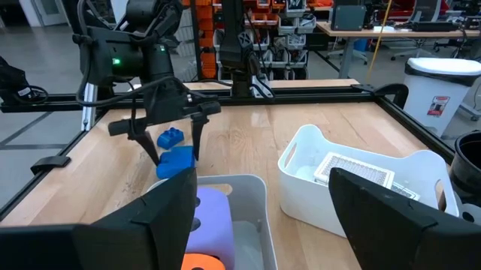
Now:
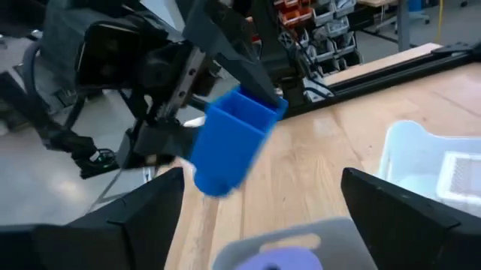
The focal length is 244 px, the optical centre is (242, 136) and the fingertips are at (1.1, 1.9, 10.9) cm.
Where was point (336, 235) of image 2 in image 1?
[243, 187]
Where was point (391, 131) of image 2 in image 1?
[299, 130]
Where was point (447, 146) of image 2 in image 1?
[331, 148]
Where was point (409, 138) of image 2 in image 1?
[310, 138]
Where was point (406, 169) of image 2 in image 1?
[303, 158]
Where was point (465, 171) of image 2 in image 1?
[334, 163]
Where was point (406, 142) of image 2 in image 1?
[308, 141]
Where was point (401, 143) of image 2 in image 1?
[304, 140]
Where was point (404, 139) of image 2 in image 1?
[307, 138]
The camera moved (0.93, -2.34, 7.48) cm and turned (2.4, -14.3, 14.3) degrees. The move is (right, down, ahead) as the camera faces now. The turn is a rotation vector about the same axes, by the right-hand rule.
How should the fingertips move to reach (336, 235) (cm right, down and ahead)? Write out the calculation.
Same point in image 1: (243, 187)
Lens distortion: small
Without the rotation = (243, 187) rotated by (-2.4, 14.3, -14.3) degrees = (320, 190)
Disparity in y = 190 − 235 = -45 px
Pixels from centre = 190 − 136 = 54 px
Depth = (focal length × move down − pixels from centre × move ahead) ÷ disparity = (244 × (-2.34) − 54 × 7.48) ÷ (-45) = (-570.96 − 403.92) ÷ (-45) = -974.88 ÷ (-45) = 21.7 cm
Right of the camera ≈ 8.5 cm
Down from the camera ≈ 8.9 cm
Offset = (right, down, depth) − fingertips = (8.5, 8.9, 21.7) − (1.1, 1.9, 10.9) = (7.4, 7.0, 10.8) cm
Is that point where the fingertips would close? no
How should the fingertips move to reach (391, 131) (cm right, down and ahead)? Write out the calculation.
Same point in image 1: (299, 130)
Lens distortion: small
Without the rotation = (299, 130) rotated by (-2.4, 14.3, -14.3) degrees = (366, 117)
Disparity in x = 366 − 391 = -25 px
Pixels from centre = 366 − 242 = 124 px
Depth = (focal length × move right − pixels from centre × move ahead) ÷ disparity = (244 × 0.93 − 124 × 7.48) ÷ (-25) = (226.92 − 927.52) ÷ (-25) = -700.6 ÷ (-25) = 28.0 cm
Right of the camera ≈ 17.3 cm
Down from the camera ≈ -0.6 cm
Offset = (right, down, depth) − fingertips = (17.3, -0.6, 28.0) − (1.1, 1.9, 10.9) = (16.2, -2.5, 17.1) cm
Is that point where the fingertips would close? no
